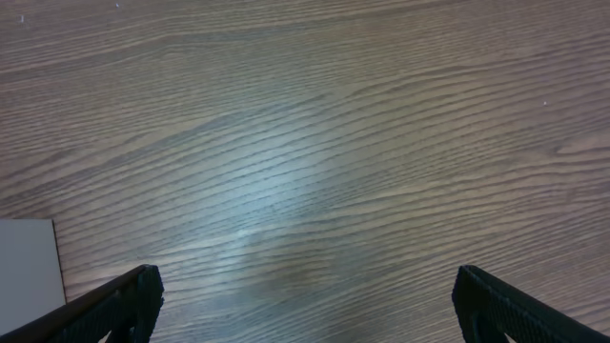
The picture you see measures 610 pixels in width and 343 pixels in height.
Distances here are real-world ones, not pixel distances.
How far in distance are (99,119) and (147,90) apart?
5.5 cm

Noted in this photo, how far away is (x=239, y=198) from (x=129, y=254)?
116 millimetres

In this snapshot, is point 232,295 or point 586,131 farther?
point 586,131

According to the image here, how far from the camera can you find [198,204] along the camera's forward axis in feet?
0.998

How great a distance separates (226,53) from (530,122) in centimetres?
35.0

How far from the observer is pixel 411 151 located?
1.088 feet

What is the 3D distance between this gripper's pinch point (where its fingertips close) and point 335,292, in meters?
0.225

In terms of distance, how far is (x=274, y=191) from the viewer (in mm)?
312

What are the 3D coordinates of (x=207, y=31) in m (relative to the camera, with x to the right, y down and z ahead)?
(-0.103, -0.151, 0.335)

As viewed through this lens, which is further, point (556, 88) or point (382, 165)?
point (556, 88)

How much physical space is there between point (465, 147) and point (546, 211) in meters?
0.112

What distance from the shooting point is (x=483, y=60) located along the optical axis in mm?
358

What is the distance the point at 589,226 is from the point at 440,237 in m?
0.172

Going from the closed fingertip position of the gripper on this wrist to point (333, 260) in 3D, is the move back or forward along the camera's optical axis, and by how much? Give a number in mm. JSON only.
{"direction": "forward", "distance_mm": 211}

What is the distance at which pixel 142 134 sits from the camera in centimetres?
31.1

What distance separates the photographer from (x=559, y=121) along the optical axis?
0.354 metres

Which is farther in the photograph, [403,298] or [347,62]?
[347,62]

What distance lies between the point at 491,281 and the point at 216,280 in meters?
0.263

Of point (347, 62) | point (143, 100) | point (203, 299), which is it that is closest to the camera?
point (203, 299)

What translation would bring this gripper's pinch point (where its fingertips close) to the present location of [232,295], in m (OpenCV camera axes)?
(-0.066, 0.085, 0.198)

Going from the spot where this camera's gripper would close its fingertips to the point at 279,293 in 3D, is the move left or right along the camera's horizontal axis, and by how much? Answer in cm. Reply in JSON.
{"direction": "left", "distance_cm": 2.1}

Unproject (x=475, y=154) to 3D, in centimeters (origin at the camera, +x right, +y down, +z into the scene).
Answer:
(19.0, -1.7, 33.8)

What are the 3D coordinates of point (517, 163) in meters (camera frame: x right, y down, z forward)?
(0.239, -0.008, 0.340)

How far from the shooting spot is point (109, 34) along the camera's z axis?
0.325 m

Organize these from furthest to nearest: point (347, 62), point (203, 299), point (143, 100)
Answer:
point (347, 62) → point (143, 100) → point (203, 299)

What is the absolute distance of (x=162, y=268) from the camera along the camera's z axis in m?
0.292

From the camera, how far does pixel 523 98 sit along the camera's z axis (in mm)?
355
